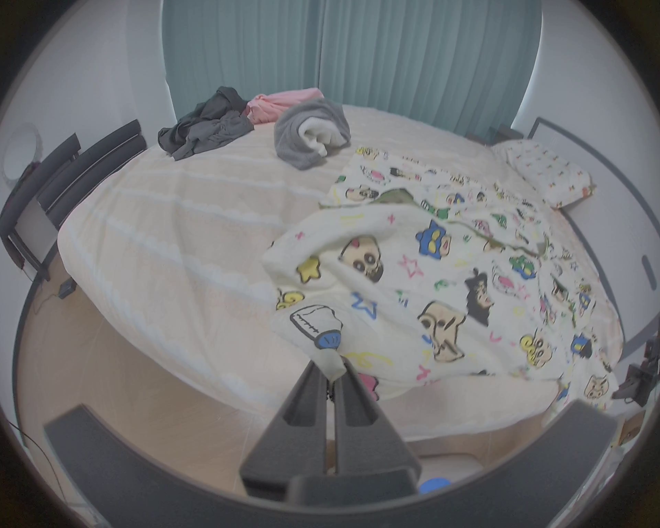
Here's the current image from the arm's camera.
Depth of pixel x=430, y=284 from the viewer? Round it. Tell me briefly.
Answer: Pixel x=430, y=284 sits 14 cm from the camera.
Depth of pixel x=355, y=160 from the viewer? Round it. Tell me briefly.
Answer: Pixel x=355, y=160 sits 31 cm from the camera.
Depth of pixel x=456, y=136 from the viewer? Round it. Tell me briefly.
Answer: Pixel x=456, y=136 sits 82 cm from the camera.
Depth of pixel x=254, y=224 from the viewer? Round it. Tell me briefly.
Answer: Pixel x=254, y=224 sits 19 cm from the camera.
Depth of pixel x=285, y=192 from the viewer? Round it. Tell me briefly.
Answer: Pixel x=285, y=192 sits 23 cm from the camera.
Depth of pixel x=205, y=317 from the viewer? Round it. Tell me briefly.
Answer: Pixel x=205, y=317 sits 12 cm from the camera.
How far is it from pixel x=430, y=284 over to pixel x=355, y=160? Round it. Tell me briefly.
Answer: The 3D distance between pixel x=430, y=284 and pixel x=355, y=160 comes to 27 cm.
